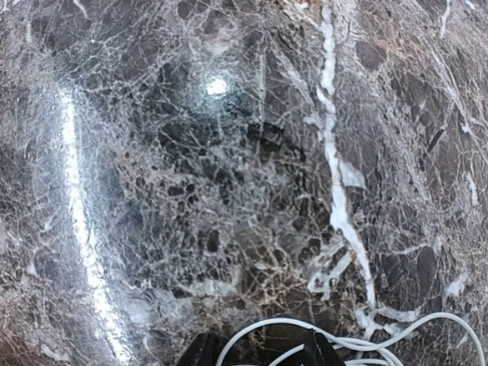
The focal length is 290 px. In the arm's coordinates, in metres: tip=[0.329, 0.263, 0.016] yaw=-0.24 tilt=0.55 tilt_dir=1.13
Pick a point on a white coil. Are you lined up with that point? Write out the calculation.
White coil: at (359, 344)
Where the gripper would land: (258, 341)
Offset right in the image: about 0.041 m
Offset up in the image: about -0.007 m
Image right, in the arm's axes = (cos(yaw), sin(yaw)) = (cos(-0.24), sin(-0.24)) = (0.971, -0.238)
Image up, in the arm's axes = (-sin(yaw), cos(yaw)) = (0.238, 0.971)
Move = offset right * image right + offset up * image up = 0.041 * (0.971, -0.238) + (-0.007) * (0.238, 0.971) = (0.038, -0.017) m
Target = tip + move = (0.329, 0.263) + (0.038, -0.017) = (0.367, 0.246) m
Length of the move = sqrt(0.038^2 + (-0.017)^2) = 0.042 m
Lined up (within 0.02 m)? 0.042 >= 0.02, so no
